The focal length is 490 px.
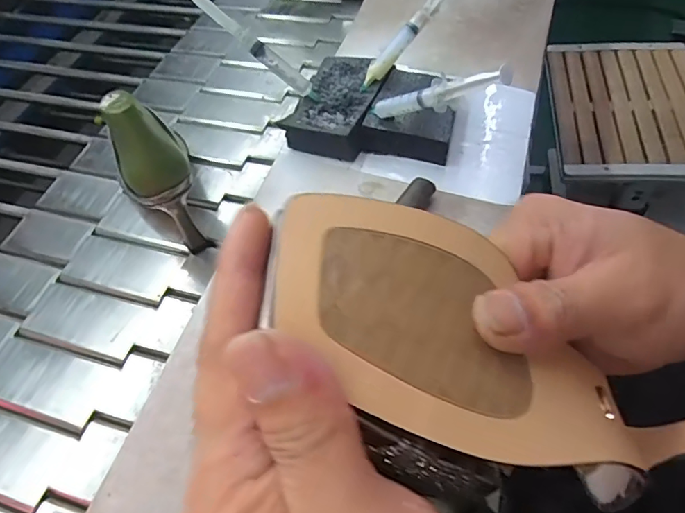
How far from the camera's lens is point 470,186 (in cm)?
46.4

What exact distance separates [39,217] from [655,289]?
0.635m

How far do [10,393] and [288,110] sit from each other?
1.410ft

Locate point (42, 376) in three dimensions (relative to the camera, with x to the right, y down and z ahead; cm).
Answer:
(-27.4, 11.0, 47.8)

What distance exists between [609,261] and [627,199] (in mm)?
758

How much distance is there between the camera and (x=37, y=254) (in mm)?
568

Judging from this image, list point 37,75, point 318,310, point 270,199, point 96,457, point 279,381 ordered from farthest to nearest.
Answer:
point 37,75
point 270,199
point 96,457
point 318,310
point 279,381

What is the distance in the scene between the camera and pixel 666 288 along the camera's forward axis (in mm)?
173

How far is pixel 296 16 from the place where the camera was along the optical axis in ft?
2.615

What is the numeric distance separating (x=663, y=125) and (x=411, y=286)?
3.028 ft

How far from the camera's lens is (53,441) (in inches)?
17.34

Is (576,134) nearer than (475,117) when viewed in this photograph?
No

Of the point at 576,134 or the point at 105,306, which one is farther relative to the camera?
the point at 576,134

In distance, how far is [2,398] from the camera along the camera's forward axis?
47.0 cm

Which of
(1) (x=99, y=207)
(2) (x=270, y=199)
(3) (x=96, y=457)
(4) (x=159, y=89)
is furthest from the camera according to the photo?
(4) (x=159, y=89)

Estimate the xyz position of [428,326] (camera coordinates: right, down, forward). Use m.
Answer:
(0.029, 0.023, 0.163)

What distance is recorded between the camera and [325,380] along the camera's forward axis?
0.429 ft

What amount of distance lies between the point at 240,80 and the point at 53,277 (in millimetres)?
352

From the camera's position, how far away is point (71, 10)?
0.914 m

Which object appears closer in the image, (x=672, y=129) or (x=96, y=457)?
(x=96, y=457)

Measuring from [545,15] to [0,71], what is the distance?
826mm

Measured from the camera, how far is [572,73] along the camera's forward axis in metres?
0.950

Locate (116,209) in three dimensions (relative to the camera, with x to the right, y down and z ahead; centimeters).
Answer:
(-25.6, -5.4, 58.3)
